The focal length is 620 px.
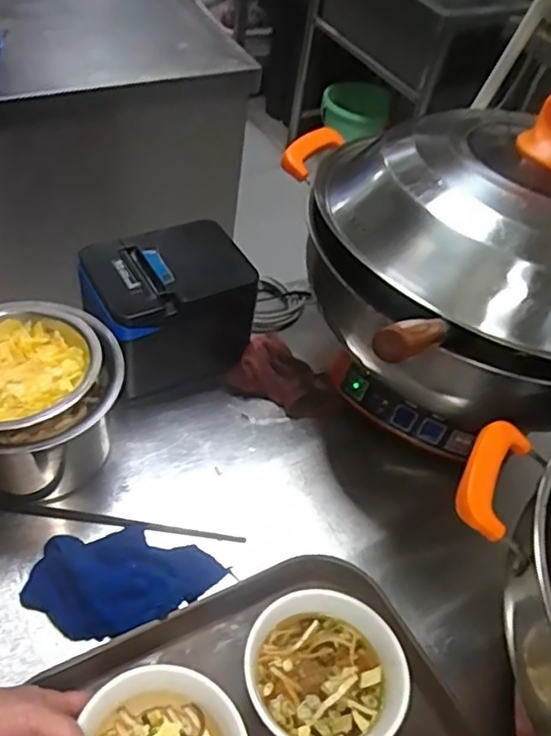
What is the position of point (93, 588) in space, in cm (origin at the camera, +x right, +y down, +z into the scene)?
(-16.7, 20.2, 53.8)

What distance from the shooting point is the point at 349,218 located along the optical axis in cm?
67.2

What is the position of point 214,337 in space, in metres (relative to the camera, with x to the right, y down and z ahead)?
(-0.078, -0.035, 0.769)

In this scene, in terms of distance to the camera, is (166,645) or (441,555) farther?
(441,555)

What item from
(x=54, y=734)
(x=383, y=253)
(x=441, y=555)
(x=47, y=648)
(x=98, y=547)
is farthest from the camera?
(x=441, y=555)

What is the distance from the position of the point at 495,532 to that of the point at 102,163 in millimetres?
1398

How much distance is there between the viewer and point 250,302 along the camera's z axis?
0.756 m

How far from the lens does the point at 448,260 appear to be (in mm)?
608

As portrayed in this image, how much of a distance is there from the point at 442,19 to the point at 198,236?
1606 mm

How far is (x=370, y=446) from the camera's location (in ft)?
2.585

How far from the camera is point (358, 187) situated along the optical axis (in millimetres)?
667

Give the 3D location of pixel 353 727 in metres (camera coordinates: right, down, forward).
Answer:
(0.061, 0.284, 0.471)

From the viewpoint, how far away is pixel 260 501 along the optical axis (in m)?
0.669

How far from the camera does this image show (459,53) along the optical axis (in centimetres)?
204.3

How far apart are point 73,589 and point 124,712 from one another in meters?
0.124

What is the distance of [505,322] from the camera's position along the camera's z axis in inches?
23.79

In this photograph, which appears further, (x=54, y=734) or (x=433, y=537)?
(x=433, y=537)

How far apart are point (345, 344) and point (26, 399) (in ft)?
1.214

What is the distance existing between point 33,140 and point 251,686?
4.168ft

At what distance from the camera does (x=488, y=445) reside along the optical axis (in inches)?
18.48

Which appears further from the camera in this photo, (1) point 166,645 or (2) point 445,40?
(2) point 445,40

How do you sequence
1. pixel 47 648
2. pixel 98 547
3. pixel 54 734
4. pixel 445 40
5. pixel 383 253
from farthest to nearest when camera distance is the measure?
pixel 445 40 > pixel 383 253 > pixel 98 547 > pixel 47 648 > pixel 54 734

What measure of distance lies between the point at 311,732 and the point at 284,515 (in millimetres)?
229
